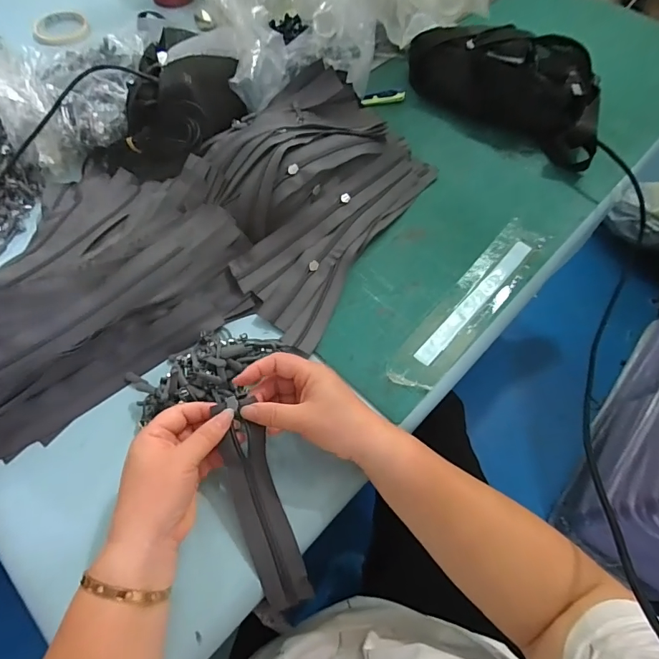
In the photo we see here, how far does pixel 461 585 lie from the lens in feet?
1.155

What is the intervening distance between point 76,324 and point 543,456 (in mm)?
1068

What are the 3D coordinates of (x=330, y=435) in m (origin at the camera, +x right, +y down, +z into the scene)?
(0.001, 0.087, 0.341)

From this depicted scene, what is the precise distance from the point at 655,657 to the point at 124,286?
505 mm

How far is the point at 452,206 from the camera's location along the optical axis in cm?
55.0

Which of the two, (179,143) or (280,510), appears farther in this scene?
(179,143)

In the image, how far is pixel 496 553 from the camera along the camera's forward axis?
0.323 metres

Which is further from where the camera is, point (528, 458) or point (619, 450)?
point (528, 458)

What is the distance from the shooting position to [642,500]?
819 mm

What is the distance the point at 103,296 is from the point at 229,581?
30.0 centimetres

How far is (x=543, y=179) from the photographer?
574 millimetres

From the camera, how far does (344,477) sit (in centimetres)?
38.9

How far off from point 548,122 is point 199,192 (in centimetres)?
48.2

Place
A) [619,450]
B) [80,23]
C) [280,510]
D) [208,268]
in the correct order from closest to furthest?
[280,510], [208,268], [80,23], [619,450]

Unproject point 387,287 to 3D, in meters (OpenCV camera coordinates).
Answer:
(0.068, -0.049, 0.489)

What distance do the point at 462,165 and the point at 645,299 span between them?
1077mm

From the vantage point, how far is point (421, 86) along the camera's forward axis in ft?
2.118

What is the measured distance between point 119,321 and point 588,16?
0.970 metres

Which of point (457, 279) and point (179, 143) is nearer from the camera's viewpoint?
point (457, 279)

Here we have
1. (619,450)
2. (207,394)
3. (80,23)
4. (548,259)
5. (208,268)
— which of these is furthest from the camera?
(619,450)

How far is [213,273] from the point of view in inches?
18.13

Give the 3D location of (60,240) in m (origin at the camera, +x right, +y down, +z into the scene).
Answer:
(-0.319, -0.106, 0.494)

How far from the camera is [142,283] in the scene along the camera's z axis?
0.438 meters
